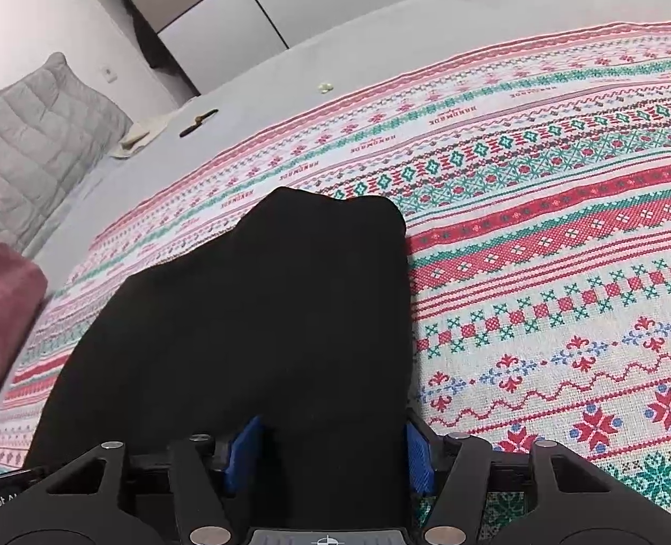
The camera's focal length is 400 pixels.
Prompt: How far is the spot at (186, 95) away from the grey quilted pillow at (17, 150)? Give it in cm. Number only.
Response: 136.5

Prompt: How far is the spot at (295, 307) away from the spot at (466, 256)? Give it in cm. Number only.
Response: 8.7

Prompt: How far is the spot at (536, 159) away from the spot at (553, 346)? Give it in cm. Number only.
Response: 13.0

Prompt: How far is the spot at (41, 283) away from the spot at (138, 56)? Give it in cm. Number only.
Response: 198.6

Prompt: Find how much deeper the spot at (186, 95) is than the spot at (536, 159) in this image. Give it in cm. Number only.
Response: 200.2

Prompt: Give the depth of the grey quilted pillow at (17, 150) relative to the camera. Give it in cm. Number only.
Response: 103.6

